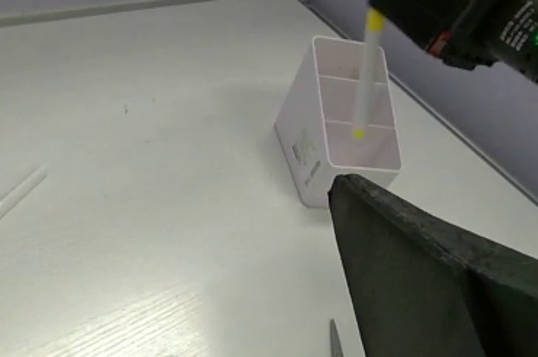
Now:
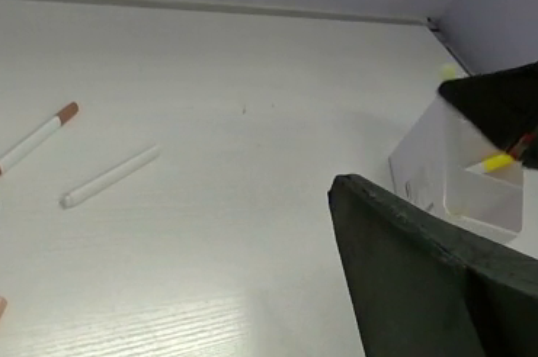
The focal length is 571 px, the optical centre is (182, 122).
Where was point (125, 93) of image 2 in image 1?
[0, 119]
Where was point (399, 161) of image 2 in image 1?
[283, 127]
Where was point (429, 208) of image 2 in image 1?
[316, 166]
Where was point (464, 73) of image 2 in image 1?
[329, 29]
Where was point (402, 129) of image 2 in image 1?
[281, 95]
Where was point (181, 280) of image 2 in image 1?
[92, 295]
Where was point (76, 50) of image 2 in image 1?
out of view
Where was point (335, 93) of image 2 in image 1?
[212, 74]
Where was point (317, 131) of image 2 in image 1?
[202, 114]
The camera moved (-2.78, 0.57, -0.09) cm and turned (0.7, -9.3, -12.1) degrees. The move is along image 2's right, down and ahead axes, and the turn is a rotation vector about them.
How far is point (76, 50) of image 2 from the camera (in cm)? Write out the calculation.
Same point in image 1: out of view, so can't triangulate
Depth by eye: about 66.7 cm
